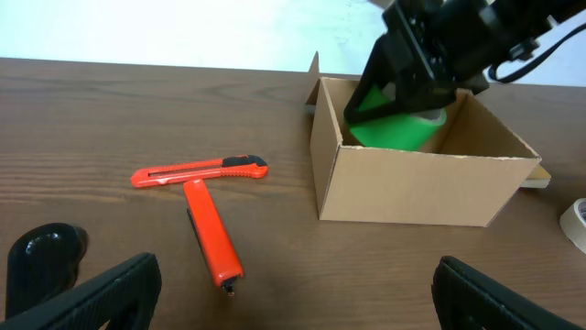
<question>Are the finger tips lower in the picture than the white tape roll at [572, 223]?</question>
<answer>yes</answer>
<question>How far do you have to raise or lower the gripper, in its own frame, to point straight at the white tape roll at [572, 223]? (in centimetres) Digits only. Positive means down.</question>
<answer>12.6</answer>
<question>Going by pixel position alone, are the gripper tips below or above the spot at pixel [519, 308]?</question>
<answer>above</answer>
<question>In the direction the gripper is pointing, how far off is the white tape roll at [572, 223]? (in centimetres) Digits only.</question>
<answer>19.1</answer>
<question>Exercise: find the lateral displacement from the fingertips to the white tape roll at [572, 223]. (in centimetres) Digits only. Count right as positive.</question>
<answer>30.3</answer>
